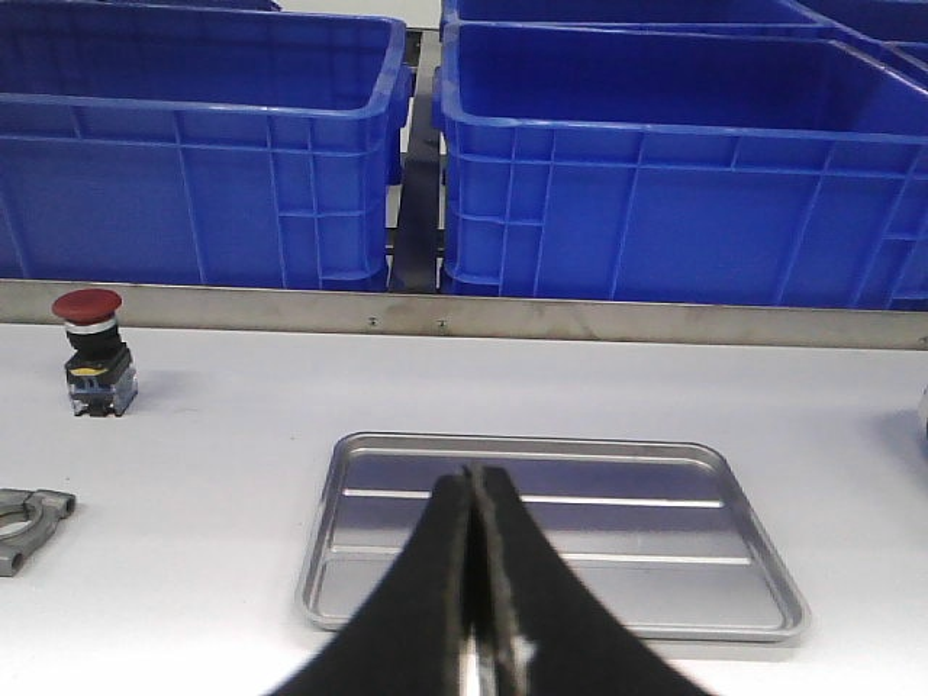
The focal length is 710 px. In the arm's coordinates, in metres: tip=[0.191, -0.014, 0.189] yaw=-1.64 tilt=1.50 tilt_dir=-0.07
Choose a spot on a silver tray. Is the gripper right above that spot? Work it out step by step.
Silver tray: at (653, 521)
Going straight down, the gripper lands: below the picture
Offset right in the picture ≈ 0.101 m
Offset up in the picture ≈ 0.225 m
Picture right, in the arm's axes = (cos(yaw), sin(yaw)) = (cos(-1.64), sin(-1.64)) = (-0.069, -0.998)
Picture up, in the arm's axes = (-sin(yaw), cos(yaw)) = (0.998, -0.069)
Move = offset right × picture right + offset up × picture up = 0.101 × (-0.069, -0.998) + 0.225 × (0.998, -0.069) = (0.218, -0.116) m
Goal = tip + move = (0.191, -0.014) + (0.218, -0.116) = (0.409, -0.130) m
Length of the move = √(0.218² + (-0.116)²) = 0.247 m
Lined up (within 0.02 m)? 0.247 ≥ 0.02, so no
